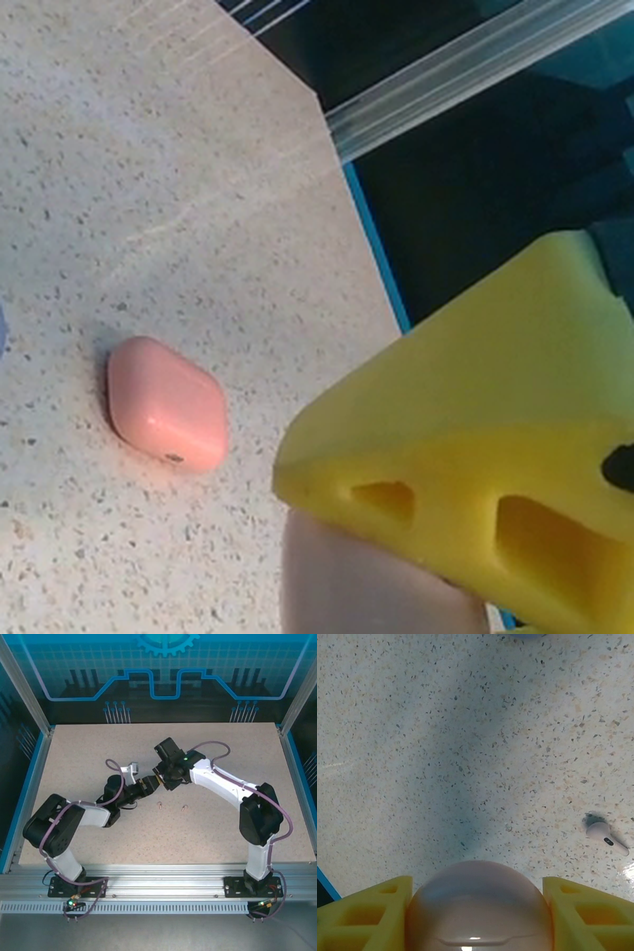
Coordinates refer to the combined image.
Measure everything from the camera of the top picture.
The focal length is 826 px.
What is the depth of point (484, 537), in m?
0.068
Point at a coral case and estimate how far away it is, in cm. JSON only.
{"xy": [168, 402], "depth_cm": 30.3}
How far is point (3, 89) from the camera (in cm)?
32.2
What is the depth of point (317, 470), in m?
0.077
